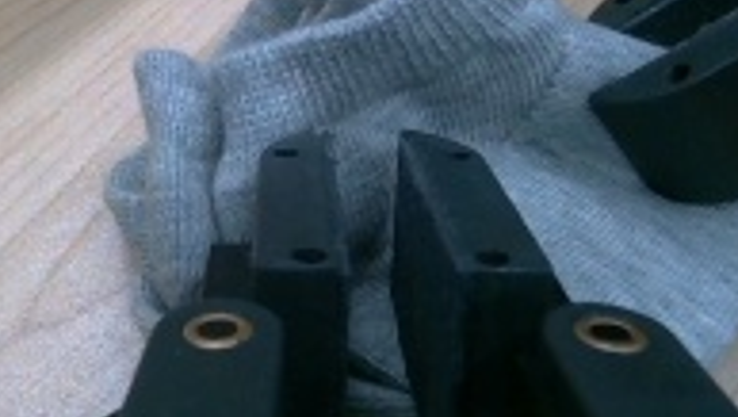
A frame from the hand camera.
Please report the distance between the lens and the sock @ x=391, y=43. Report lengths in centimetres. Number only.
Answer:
9.5
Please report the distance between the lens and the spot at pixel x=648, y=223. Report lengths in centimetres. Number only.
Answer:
10.2
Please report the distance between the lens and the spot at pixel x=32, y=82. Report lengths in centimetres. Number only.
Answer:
13.6
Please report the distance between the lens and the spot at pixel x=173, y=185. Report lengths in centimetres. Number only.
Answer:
9.6
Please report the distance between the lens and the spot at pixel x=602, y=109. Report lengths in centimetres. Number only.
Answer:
10.2
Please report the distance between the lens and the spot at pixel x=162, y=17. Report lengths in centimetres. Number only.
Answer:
14.6
